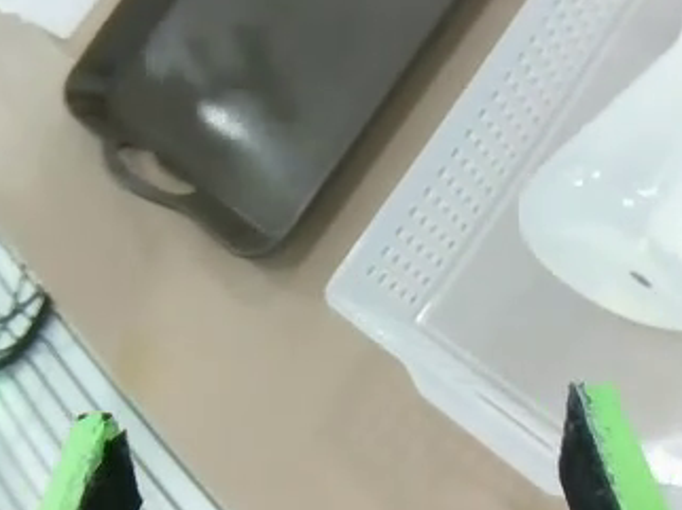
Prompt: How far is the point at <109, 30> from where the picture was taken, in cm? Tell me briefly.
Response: The camera is separated from the point at <109, 30> by 59.3 centimetres.

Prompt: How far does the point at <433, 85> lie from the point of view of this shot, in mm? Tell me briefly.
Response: The distance from the camera to the point at <433, 85> is 462 millimetres.

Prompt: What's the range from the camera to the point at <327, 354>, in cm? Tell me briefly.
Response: The point at <327, 354> is at a depth of 44.4 centimetres.

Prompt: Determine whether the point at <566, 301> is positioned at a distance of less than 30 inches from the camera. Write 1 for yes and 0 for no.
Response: 1

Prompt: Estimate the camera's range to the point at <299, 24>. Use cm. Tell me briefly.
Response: The point at <299, 24> has a depth from the camera of 52.4 centimetres.

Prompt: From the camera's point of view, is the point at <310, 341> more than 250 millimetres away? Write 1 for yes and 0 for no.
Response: 1

